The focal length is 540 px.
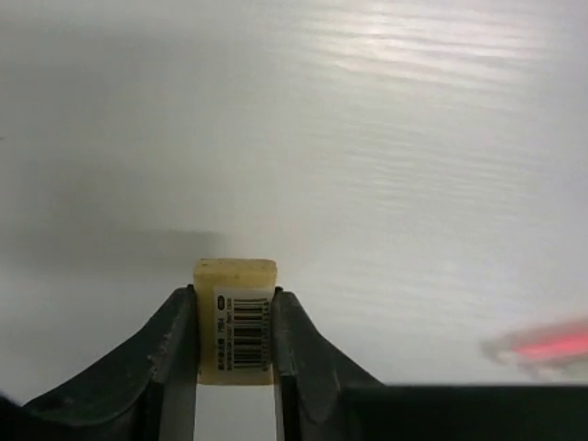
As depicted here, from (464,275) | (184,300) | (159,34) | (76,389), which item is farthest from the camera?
(464,275)

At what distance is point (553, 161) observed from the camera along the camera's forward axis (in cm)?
19.0

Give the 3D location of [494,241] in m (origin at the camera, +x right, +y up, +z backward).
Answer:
(0.072, -0.008, -0.196)

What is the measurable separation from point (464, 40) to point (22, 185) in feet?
0.51

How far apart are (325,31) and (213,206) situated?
0.07m

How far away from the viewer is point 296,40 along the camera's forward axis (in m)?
0.17

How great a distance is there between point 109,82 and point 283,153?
0.06 metres

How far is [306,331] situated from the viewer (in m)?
0.11

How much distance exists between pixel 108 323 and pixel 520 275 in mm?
152

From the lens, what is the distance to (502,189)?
0.19m

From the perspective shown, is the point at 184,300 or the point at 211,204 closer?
the point at 184,300

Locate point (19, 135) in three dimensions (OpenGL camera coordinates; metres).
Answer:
(-0.091, 0.028, -0.171)

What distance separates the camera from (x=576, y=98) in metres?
0.18

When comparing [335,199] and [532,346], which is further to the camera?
[532,346]

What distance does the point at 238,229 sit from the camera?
0.19 m

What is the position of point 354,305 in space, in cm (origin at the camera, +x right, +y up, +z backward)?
(2.2, -3.1, -19.7)

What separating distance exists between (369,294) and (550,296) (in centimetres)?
6.8

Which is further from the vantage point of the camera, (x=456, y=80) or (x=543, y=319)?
(x=543, y=319)

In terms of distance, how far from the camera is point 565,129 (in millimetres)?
188

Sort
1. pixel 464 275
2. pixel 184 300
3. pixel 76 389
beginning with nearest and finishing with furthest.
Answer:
pixel 76 389 < pixel 184 300 < pixel 464 275

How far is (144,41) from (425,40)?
0.09 m

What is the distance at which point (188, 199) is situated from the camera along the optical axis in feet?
0.60

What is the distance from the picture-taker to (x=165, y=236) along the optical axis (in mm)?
184
